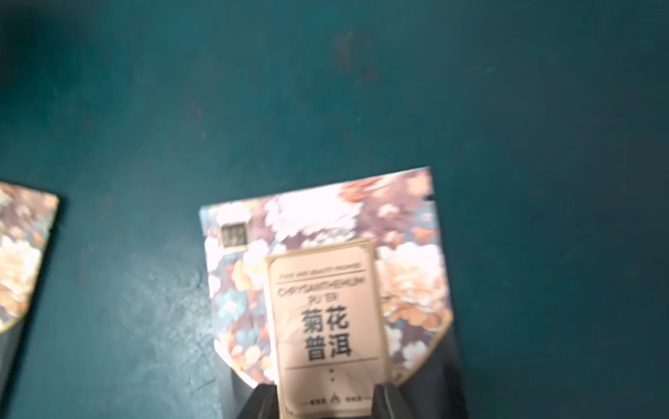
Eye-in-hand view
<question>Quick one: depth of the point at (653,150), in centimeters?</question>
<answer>11.2 centimeters</answer>
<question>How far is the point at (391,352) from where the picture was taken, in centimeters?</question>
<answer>11.0 centimeters</answer>
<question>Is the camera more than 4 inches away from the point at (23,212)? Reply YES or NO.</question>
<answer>YES</answer>
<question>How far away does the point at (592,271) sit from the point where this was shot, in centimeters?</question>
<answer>10.8 centimeters</answer>
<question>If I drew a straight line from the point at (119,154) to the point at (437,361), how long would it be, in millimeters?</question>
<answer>139 millimeters</answer>
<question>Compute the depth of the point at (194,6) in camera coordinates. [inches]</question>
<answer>5.4 inches</answer>
